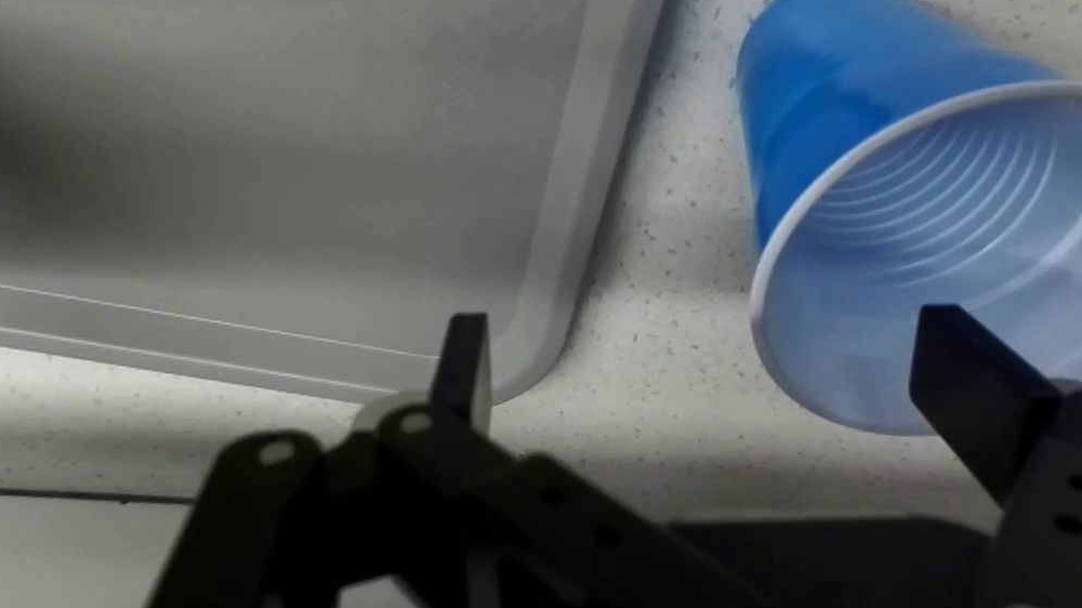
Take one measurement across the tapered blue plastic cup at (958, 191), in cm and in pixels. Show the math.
Actual size ≈ 9.0 cm
Edges: (853, 426), (1020, 55)
Size in the image = √((1020 − 853)² + (426 − 55)²) = 407 px
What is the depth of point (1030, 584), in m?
0.074
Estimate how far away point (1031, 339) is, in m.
0.198
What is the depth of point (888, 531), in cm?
9.0
